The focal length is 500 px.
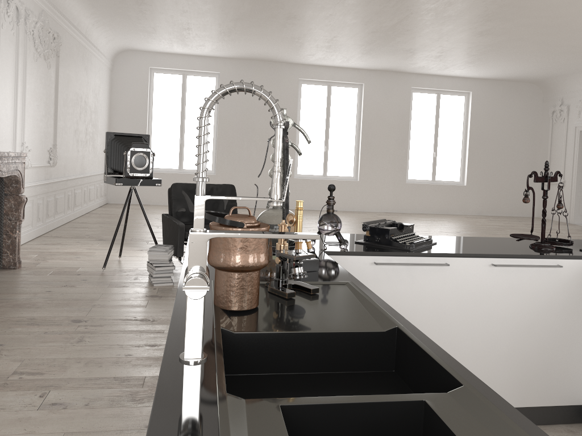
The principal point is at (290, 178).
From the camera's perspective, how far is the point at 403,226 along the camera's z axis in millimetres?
2781

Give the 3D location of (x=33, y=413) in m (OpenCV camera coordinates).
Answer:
(-1.26, 1.16, 2.46)

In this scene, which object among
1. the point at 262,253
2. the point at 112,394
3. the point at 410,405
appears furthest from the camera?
the point at 112,394

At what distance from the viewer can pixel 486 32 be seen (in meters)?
9.24

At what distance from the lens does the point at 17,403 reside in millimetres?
2554

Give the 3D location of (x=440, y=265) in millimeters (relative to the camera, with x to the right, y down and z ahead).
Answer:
(732, 431, 2455)

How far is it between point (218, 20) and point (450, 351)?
8062 millimetres

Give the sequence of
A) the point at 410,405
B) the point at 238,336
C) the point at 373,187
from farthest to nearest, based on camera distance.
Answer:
the point at 373,187, the point at 238,336, the point at 410,405

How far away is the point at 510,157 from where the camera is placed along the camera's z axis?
1429cm

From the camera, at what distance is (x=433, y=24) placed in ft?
29.1

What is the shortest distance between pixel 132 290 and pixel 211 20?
608cm

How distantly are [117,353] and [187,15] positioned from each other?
7.15 m

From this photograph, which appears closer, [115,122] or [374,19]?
[374,19]

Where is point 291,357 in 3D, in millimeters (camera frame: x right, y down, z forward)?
(2, 449, 1254)

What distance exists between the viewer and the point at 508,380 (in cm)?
254

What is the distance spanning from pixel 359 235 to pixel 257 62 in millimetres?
10662

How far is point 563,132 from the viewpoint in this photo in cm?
1353

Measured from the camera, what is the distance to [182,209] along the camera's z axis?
590 cm

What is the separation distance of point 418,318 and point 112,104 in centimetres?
1145

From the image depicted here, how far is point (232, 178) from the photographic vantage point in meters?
13.0

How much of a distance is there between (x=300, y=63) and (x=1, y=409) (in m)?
11.5

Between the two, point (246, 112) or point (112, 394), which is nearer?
point (112, 394)

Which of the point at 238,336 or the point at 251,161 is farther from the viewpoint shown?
the point at 251,161
